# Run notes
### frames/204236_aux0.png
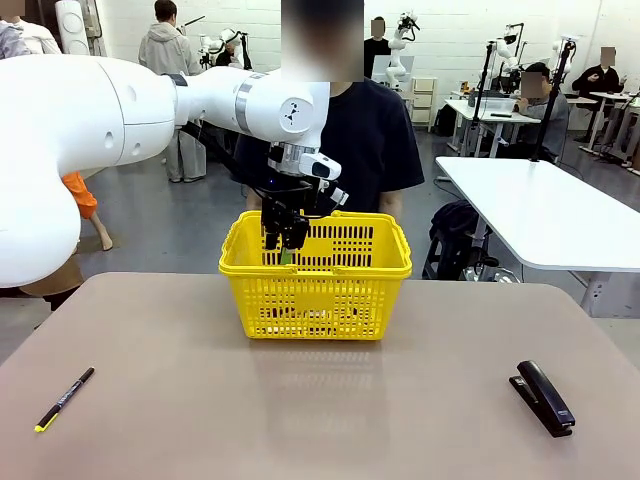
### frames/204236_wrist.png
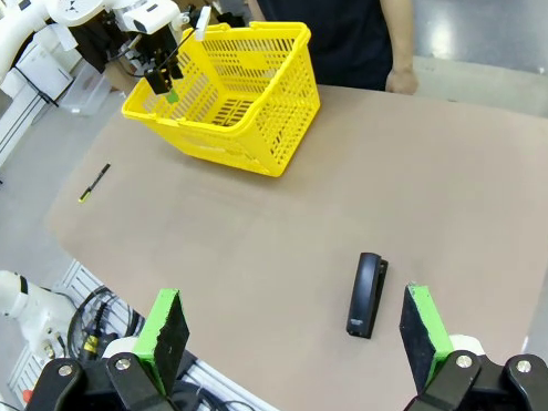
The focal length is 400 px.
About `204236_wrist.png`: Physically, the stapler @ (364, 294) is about 11.6 cm in length.
